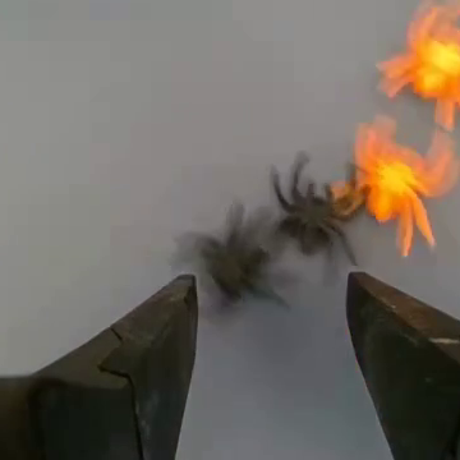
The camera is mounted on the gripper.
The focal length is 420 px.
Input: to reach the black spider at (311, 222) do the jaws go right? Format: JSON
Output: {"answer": true}
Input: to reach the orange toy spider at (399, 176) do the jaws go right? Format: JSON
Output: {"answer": true}
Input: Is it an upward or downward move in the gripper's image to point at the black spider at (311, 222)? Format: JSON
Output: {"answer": "up"}
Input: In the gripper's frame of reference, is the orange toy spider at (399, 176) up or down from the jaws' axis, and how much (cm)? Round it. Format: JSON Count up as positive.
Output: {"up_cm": 3}
